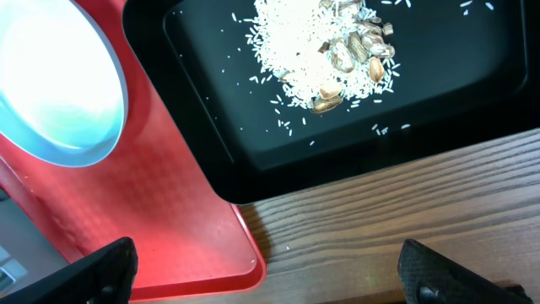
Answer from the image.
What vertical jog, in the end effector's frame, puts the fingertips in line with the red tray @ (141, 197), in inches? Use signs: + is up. -4.5
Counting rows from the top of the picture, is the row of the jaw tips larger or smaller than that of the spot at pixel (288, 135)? larger
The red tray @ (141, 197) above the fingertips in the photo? yes
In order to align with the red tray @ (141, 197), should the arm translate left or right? left
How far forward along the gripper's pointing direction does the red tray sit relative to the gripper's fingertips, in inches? 7.9
